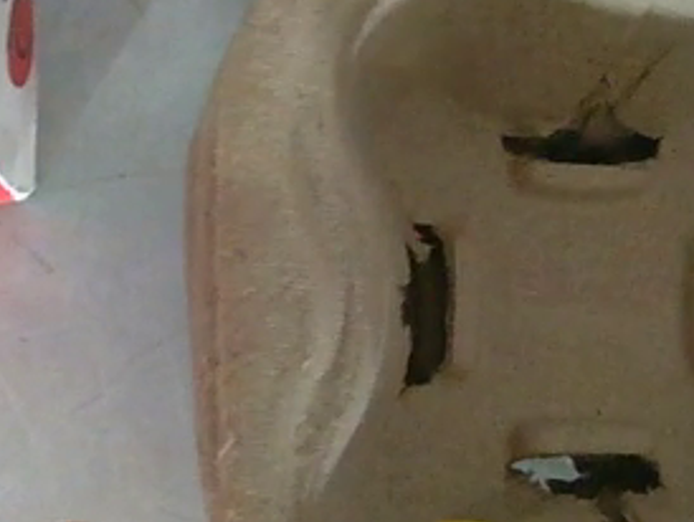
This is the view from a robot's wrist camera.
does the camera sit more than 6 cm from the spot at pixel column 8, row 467 yep
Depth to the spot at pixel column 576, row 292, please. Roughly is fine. around 14 cm
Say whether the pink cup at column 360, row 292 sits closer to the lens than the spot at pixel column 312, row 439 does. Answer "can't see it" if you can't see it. can't see it
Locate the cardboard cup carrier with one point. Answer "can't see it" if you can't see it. column 606, row 330
